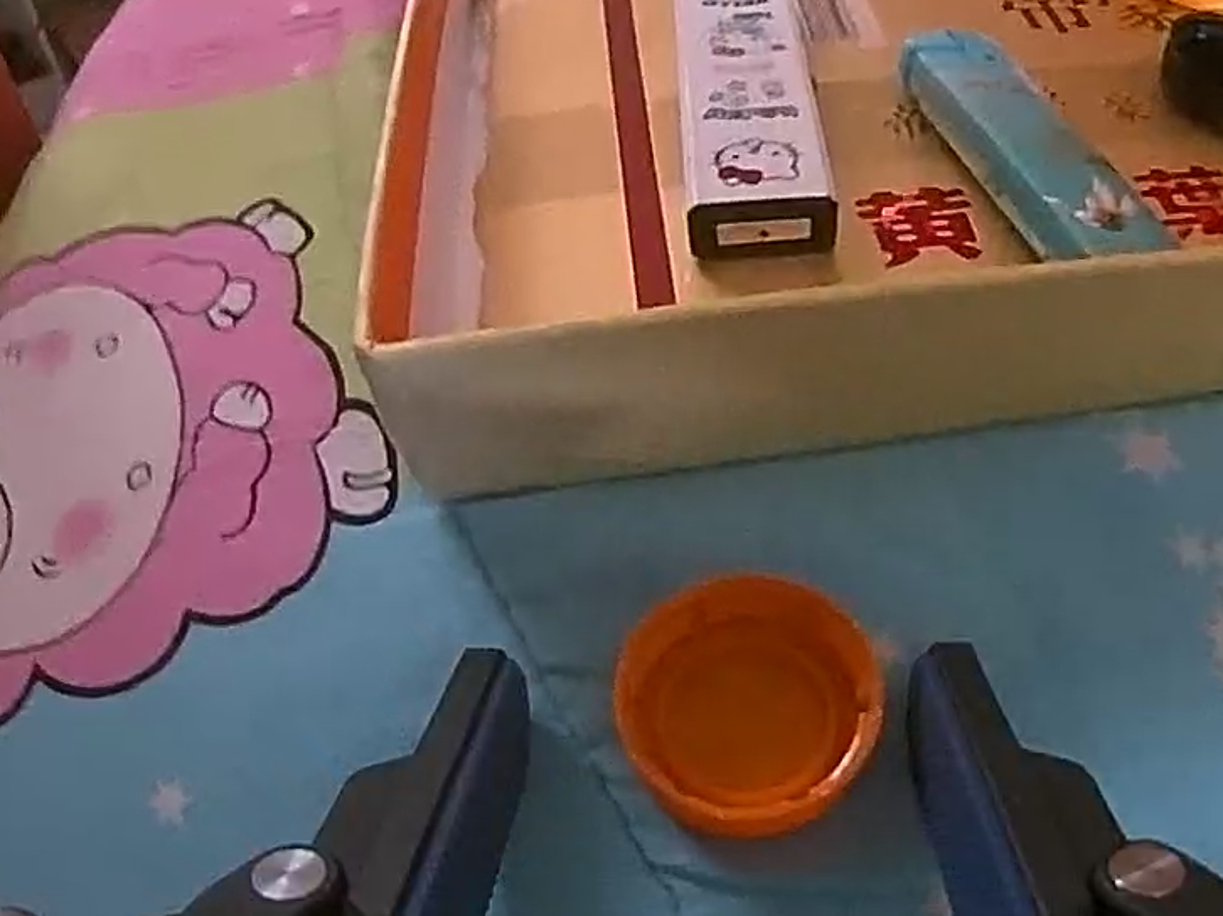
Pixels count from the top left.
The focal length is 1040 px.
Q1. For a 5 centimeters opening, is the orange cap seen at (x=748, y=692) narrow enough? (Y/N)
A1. Y

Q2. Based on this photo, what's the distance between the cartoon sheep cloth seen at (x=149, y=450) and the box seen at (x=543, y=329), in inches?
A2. Around 3.2 inches, point to point.

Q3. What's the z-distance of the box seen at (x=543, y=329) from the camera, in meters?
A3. I'd estimate 0.120 meters.

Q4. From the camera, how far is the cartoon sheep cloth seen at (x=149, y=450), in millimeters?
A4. I'd estimate 150 millimeters.

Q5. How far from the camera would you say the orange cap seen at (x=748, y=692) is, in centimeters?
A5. Estimated at 11.8 centimeters.

